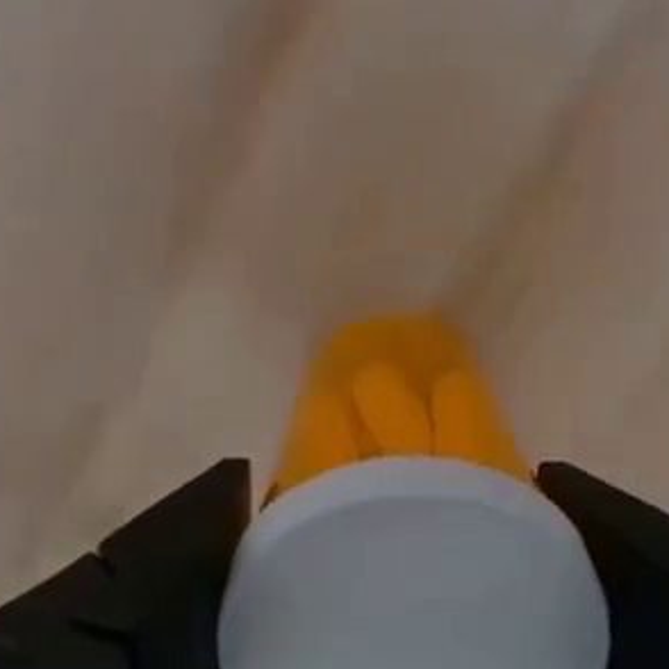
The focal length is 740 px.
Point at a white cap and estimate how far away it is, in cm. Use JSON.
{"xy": [415, 631], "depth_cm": 8.6}
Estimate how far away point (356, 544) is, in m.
0.085
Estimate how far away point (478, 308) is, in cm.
15.3
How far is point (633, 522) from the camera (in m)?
0.084
